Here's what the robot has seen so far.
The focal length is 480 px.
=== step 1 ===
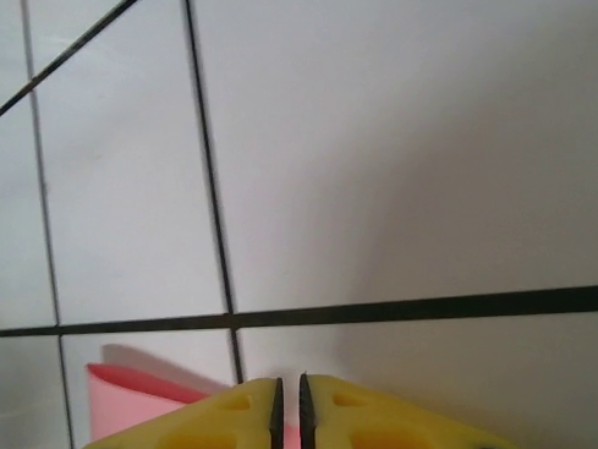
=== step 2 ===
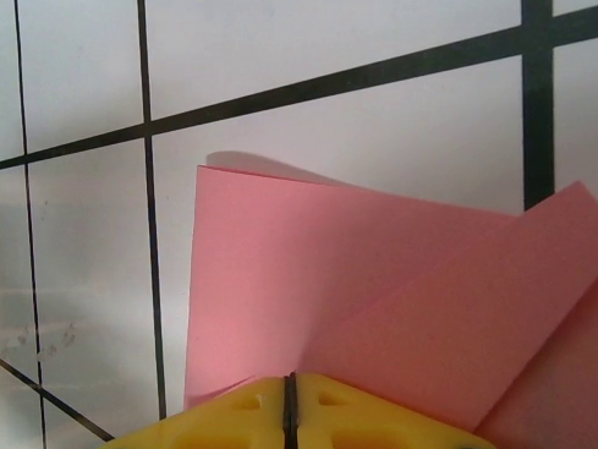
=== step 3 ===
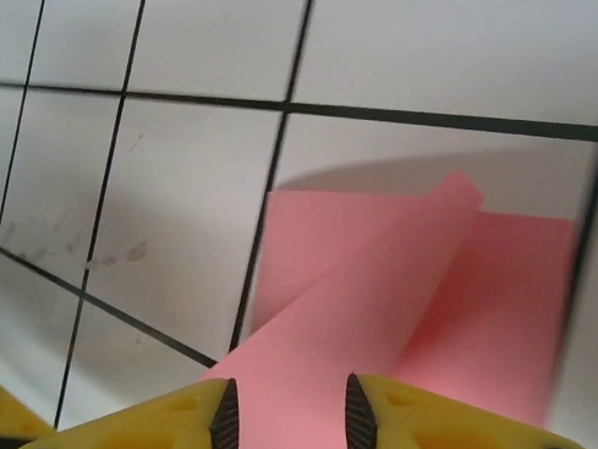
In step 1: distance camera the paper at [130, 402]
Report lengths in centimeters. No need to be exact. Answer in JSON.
{"estimate_cm": 15}
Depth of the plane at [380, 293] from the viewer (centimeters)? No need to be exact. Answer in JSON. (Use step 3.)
{"estimate_cm": 15}
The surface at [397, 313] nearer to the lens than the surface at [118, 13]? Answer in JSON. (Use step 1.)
{"estimate": true}
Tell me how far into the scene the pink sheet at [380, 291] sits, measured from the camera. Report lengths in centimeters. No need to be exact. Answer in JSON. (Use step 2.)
{"estimate_cm": 8}
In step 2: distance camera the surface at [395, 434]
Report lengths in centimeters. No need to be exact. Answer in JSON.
{"estimate_cm": 7}
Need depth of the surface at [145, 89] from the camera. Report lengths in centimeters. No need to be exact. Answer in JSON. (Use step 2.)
{"estimate_cm": 13}
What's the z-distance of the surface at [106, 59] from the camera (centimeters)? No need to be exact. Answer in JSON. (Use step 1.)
{"estimate_cm": 16}
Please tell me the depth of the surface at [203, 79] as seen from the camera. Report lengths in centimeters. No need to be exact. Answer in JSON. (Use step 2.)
{"estimate_cm": 11}
